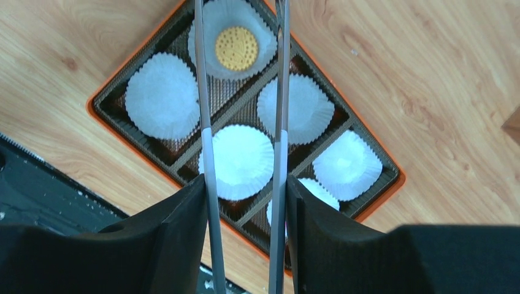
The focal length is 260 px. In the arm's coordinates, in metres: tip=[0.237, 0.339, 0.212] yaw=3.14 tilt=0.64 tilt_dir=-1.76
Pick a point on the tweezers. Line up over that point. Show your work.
Tweezers: pixel (276, 249)
Spot straight below the gripper: (233, 128)
Error right in the image ~ 0.011 m
Error up in the image ~ -0.022 m
Image right, in the arm's axes = (cos(yaw), sin(yaw)) = (cos(3.14), sin(3.14)) = (-1.000, 0.002)
Image up, in the arm's axes = (-sin(yaw), cos(yaw)) = (-0.002, -1.000)
Move = error right * image right + error up * image up = 0.011 * (-1.000, 0.002) + (-0.022) * (-0.002, -1.000) = (-0.011, 0.022) m
Goal = tip + move = (0.237, 0.339) + (-0.011, 0.022) = (0.226, 0.361) m
Distance to move = sqrt((-0.011)**2 + 0.022**2) = 0.025 m
Lined up to begin with (within 0.02 m)? 0.025 >= 0.02, so no
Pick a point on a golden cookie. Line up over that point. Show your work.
Golden cookie: pixel (235, 44)
Spot straight below the gripper: (233, 128)
Error right in the image ~ 0.005 m
Error up in the image ~ 0.095 m
Image right, in the arm's axes = (cos(yaw), sin(yaw)) = (cos(3.14), sin(3.14)) = (-1.000, 0.002)
Image up, in the arm's axes = (-sin(yaw), cos(yaw)) = (-0.002, -1.000)
Move = error right * image right + error up * image up = 0.005 * (-1.000, 0.002) + 0.095 * (-0.002, -1.000) = (-0.005, -0.095) m
Goal = tip + move = (0.237, 0.339) + (-0.005, -0.095) = (0.232, 0.244) m
Distance to move = sqrt((-0.005)**2 + (-0.095)**2) = 0.095 m
Lined up to begin with (within 0.02 m)? 0.095 >= 0.02, so no
